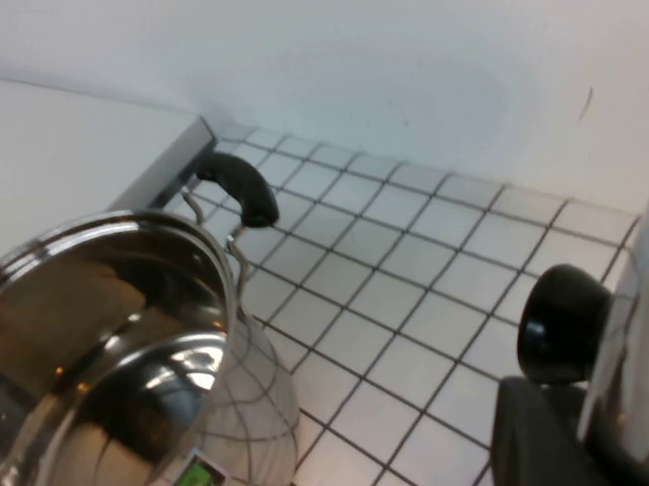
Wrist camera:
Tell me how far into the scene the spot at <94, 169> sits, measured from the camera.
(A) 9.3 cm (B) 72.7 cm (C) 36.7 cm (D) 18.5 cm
B
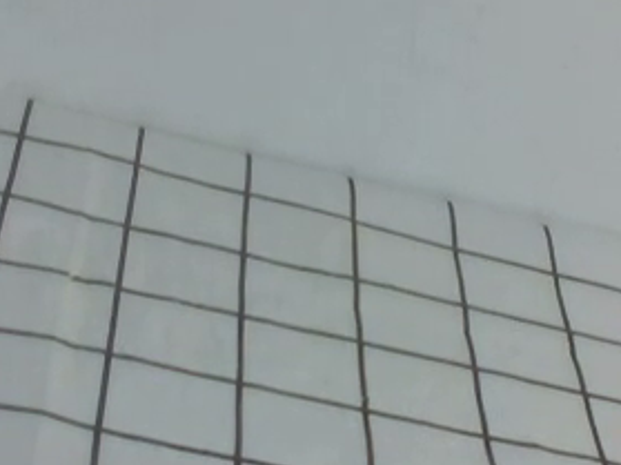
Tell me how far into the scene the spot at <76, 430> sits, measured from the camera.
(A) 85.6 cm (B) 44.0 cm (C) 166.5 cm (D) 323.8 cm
B
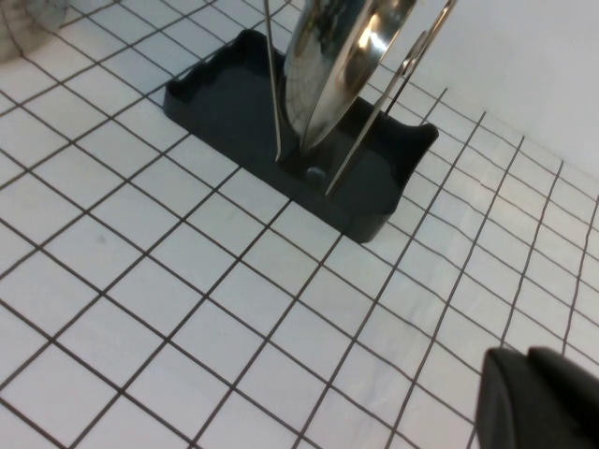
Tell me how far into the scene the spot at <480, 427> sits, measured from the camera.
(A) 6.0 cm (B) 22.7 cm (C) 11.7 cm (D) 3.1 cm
C
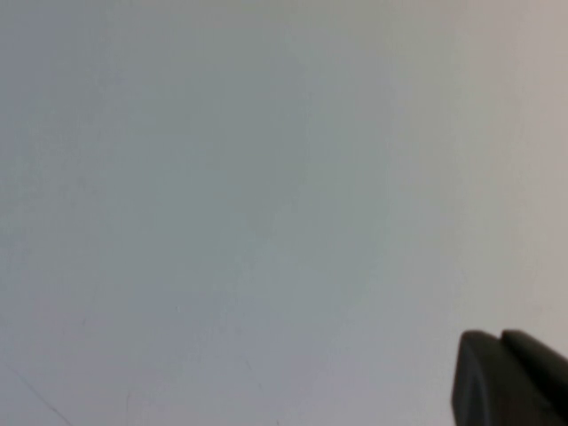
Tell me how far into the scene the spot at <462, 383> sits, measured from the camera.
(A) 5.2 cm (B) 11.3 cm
B
